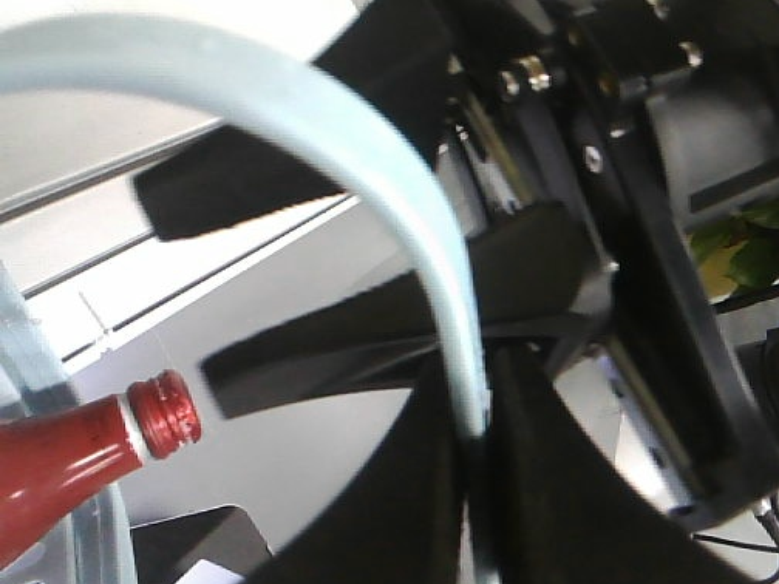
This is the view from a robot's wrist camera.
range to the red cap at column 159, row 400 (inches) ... 10.8
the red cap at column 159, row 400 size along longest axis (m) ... 0.026
